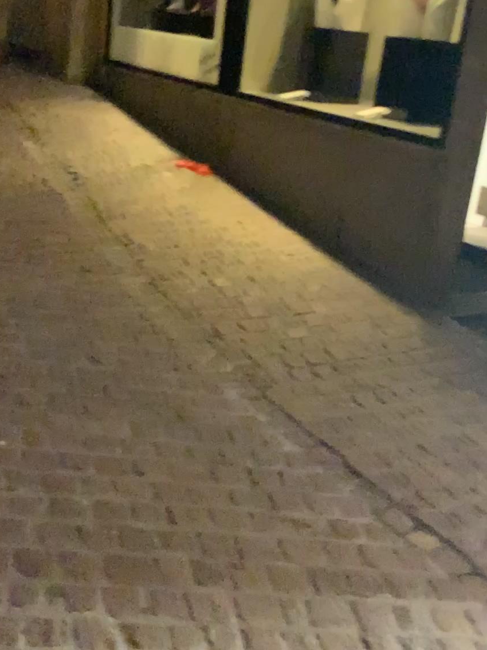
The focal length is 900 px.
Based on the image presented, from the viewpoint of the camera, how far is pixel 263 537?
93.4 inches

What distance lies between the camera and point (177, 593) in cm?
207

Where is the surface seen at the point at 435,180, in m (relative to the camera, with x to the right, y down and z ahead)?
(0.85, -0.64, 4.10)

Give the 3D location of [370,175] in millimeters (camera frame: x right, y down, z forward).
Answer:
(619, -727, 4469)

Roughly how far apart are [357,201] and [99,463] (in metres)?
2.49

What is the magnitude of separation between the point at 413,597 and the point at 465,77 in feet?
7.83

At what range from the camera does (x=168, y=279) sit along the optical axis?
3928 millimetres

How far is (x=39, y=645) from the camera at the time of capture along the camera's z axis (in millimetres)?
1813

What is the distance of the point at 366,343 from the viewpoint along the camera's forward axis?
3650mm

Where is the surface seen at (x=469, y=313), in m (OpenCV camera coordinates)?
(1.00, -0.05, 4.09)

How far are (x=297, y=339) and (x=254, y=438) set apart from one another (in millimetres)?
816

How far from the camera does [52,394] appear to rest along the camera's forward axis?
9.15 ft

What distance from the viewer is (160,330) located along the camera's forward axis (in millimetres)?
3437

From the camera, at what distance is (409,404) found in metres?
3.24

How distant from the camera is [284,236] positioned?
15.5 ft
